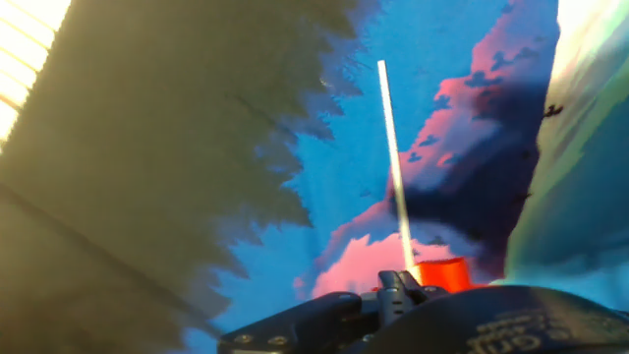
[request] Now find how far point (41, 277) is from point (507, 29). Give it in centimeters.
[reply] 52.7 centimeters.
[request] Which sits further from the lens, point (507, 29) or point (178, 315)?
[reply] Point (178, 315).
[request] Estimate, in the real 3D scene, the distance from point (422, 131) to point (116, 316). Give it in centimeters.
[reply] 37.3 centimeters.
[request] How far does the camera sit from point (201, 248), in centimeters?
[reply] 45.4 centimeters.
[request] Roughly how far is point (219, 29) from point (201, 248) in the actual scene, in centimeters?
[reply] 21.5 centimeters.
[request] Which one's further back, point (116, 316) or point (422, 131)?
[reply] Point (116, 316).
[request] Could you check if point (41, 277) is closer to the camera than 20 centimeters? Write 1 for yes and 0 for no.
[reply] 0
[request] What distance is point (219, 29) from the camera at, in centimeters?
[reply] 41.1 centimeters.
